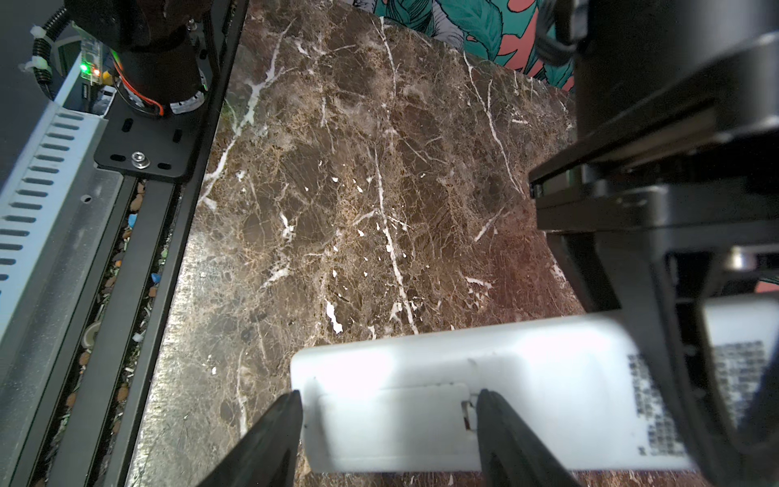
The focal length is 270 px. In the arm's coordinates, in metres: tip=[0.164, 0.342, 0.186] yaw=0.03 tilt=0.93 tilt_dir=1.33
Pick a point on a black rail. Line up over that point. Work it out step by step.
Black rail: pixel (144, 272)
Going straight down, the gripper lands at: (377, 407)
Offset right in the image ≈ -0.152 m
Offset up in the image ≈ 0.089 m
Image right, in the arm's axes = (cos(yaw), sin(yaw)) = (cos(0.03), sin(0.03)) = (1.000, 0.030)
Image up, in the arm's axes = (-sin(yaw), cos(yaw)) = (-0.030, 1.000)
Move = offset right * image right + offset up * image up = -0.152 * (1.000, 0.030) + 0.089 * (-0.030, 1.000) = (-0.155, 0.084) m
New position = tip + move = (0.164, 0.342) + (-0.155, 0.084) = (0.009, 0.426) m
Distance to move = sqrt((-0.155)^2 + 0.084^2) = 0.176 m
Lined up already (within 0.02 m)? 0.176 >= 0.02, so no
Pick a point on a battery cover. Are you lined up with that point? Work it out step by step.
Battery cover: pixel (392, 421)
Going straight down, the gripper lands at: (377, 407)
Offset right in the image ≈ 0.007 m
Offset up in the image ≈ -0.004 m
Image right, in the arm's axes = (cos(yaw), sin(yaw)) = (cos(0.03), sin(0.03)) = (1.000, 0.030)
Image up, in the arm's axes = (-sin(yaw), cos(yaw)) = (-0.030, 1.000)
Move = offset right * image right + offset up * image up = 0.007 * (1.000, 0.030) + (-0.004) * (-0.030, 1.000) = (0.007, -0.004) m
New position = tip + move = (0.164, 0.342) + (0.007, -0.004) = (0.171, 0.338) m
Distance to move = sqrt(0.007^2 + (-0.004)^2) = 0.008 m
Lined up (within 0.02 m)? 0.008 < 0.02, so yes
